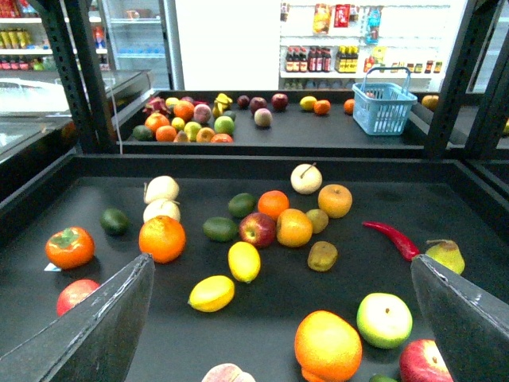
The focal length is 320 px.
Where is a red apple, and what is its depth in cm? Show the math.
Location: (258, 229)
Opposite edges: (238, 229), (275, 229)
Size in the image = 275 - 238 = 37 px
True size: about 8.3 cm
Distance = focal length * true size / size in the image = 320 * 8.3 / 37 = 71.8 cm
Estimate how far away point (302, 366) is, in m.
0.46
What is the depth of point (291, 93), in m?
1.98
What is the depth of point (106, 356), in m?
0.07
